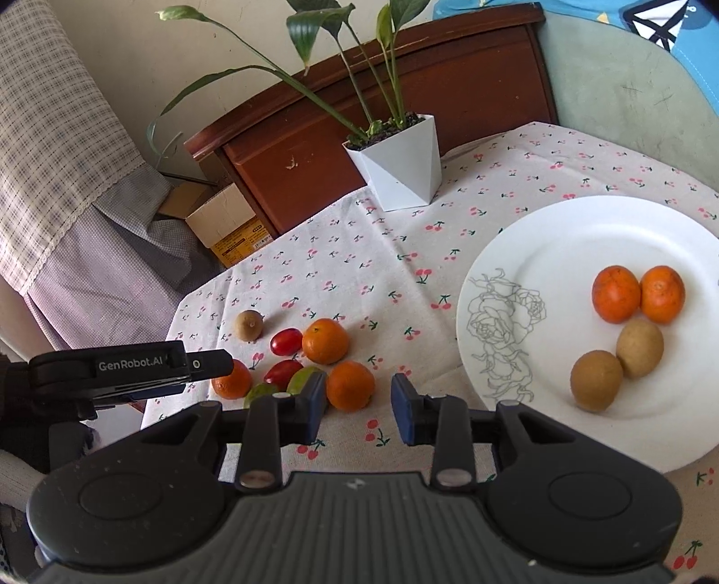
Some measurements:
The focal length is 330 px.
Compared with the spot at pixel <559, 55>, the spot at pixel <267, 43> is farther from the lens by 27.1 centimeters.
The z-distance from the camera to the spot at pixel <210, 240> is 53.4 centimeters.
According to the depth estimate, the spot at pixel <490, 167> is 33.7 centimeters from the camera.
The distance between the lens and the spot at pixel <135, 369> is 13.6 centimeters.
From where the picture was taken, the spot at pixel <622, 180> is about 21.7 centimeters away.
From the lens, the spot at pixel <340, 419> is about 19.4 centimeters away.
